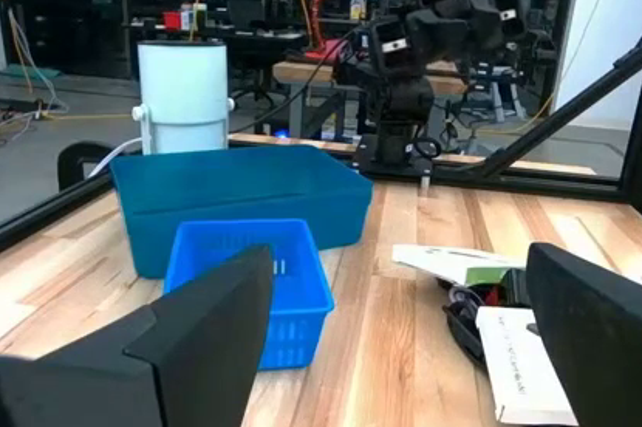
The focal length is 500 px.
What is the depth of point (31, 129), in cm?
387.3
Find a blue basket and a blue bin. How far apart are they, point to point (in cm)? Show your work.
Blue basket: at (209, 242), depth ≈ 45.2 cm
Blue bin: at (271, 181), depth ≈ 67.1 cm
Difference across the image ≈ 5.6 cm
Depth difference = 67.1 − 45.2 = 21.9 cm
Straight-line distance = √(difference across the image² + depth difference²) = √(5.6² + 21.9²) = 22.6 cm
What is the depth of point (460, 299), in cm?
40.5
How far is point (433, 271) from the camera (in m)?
0.417
